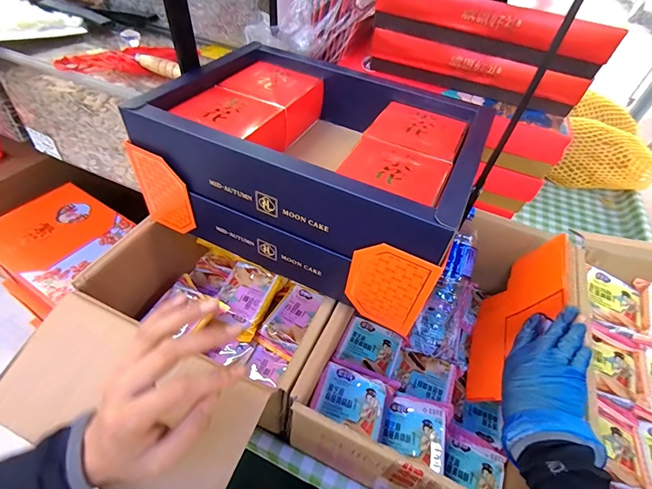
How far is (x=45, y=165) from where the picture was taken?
93.6 cm

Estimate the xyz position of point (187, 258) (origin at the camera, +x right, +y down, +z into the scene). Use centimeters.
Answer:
(-23.3, 2.4, 59.3)

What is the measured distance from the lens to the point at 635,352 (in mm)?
486

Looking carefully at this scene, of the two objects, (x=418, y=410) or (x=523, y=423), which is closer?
(x=523, y=423)

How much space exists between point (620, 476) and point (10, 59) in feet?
3.336

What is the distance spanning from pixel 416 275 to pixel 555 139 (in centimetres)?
30.0

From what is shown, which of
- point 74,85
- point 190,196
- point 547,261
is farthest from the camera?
point 74,85

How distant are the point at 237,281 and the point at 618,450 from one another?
0.553m

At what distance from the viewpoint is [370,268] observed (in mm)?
349

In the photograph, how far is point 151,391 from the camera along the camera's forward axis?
0.236m

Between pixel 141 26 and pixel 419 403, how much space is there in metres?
0.836

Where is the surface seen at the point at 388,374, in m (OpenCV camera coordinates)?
(0.087, 0.180, 0.486)

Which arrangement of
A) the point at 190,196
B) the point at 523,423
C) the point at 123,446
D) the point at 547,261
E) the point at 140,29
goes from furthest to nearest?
the point at 140,29 > the point at 547,261 > the point at 190,196 > the point at 523,423 > the point at 123,446

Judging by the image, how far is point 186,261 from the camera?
0.593 metres

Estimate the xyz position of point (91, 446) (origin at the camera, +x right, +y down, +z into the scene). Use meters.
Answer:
(-0.170, 0.147, 0.255)

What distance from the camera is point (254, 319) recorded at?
1.703 ft

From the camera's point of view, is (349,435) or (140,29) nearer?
(349,435)

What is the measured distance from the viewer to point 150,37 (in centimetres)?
70.7

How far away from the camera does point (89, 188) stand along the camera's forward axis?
3.519ft

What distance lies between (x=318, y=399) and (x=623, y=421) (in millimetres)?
394

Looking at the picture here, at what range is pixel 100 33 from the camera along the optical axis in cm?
66.6

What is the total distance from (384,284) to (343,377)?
158 millimetres

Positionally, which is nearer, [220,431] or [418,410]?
[220,431]
